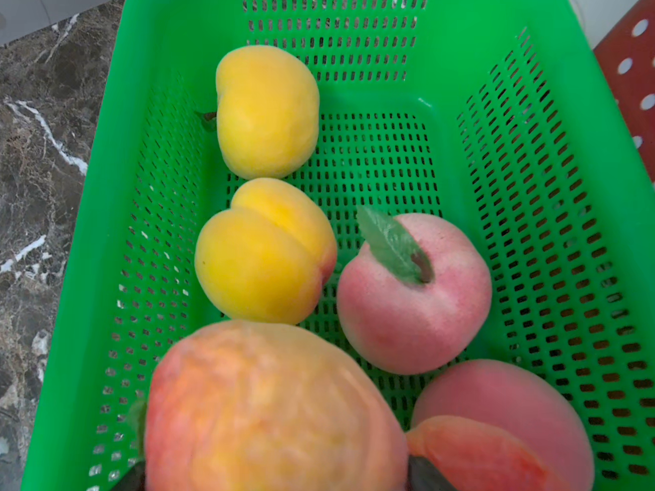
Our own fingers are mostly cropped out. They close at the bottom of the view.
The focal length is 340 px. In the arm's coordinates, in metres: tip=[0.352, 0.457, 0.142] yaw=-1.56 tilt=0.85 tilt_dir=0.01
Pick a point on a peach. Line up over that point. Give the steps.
Peach: pixel (277, 455)
Going straight down, the gripper lands at: (282, 475)
Error right in the image ≈ -0.001 m
Error up in the image ≈ 0.007 m
Image right, in the arm's axes = (cos(yaw), sin(yaw)) = (cos(-1.56), sin(-1.56)) = (0.011, -1.000)
Image up, in the arm's axes = (-sin(yaw), cos(yaw)) = (1.000, 0.011)
Move = error right · image right + error up · image up = -0.001 · (0.011, -1.000) + 0.007 · (1.000, 0.011) = (0.007, 0.001) m
New position = tip + move = (0.352, 0.457) + (0.007, 0.001) = (0.359, 0.458) m
Length of the move = √(0.007² + 0.001²) = 0.007 m
Lined up before the move (within 0.02 m)? 0.007 < 0.02, so yes
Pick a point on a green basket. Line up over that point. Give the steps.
Green basket: pixel (473, 128)
Going straight down, the gripper lands at: (282, 475)
Error right in the image ≈ 0.142 m
Error up in the image ≈ 0.207 m
Image right, in the arm's axes = (cos(yaw), sin(yaw)) = (cos(-1.56), sin(-1.56)) = (0.011, -1.000)
Image up, in the arm's axes = (-sin(yaw), cos(yaw)) = (1.000, 0.011)
Move = error right · image right + error up · image up = 0.142 · (0.011, -1.000) + 0.207 · (1.000, 0.011) = (0.209, -0.140) m
New position = tip + move = (0.352, 0.457) + (0.209, -0.140) = (0.561, 0.317) m
Length of the move = √(0.209² + (-0.140)²) = 0.252 m
Lined up before the move (within 0.02 m)? 0.252 ≥ 0.02, so no
